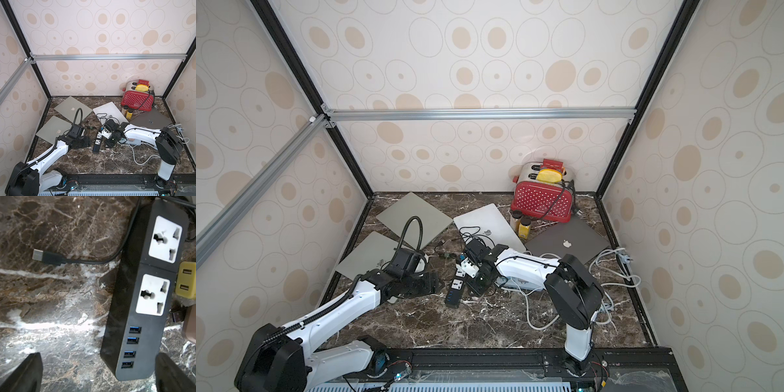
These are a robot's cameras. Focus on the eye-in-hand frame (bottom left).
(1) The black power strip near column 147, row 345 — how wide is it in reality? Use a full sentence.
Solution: The black power strip near column 147, row 345 is roughly 0.057 m across.
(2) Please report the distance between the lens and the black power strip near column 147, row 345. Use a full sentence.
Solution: The range from the camera to the black power strip near column 147, row 345 is 0.151 m.
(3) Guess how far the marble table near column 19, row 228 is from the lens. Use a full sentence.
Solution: Relative to the camera, the marble table near column 19, row 228 sits at a depth of 0.124 m.
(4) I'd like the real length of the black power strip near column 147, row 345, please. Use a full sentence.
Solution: Measured along its longest side, the black power strip near column 147, row 345 is about 0.155 m.
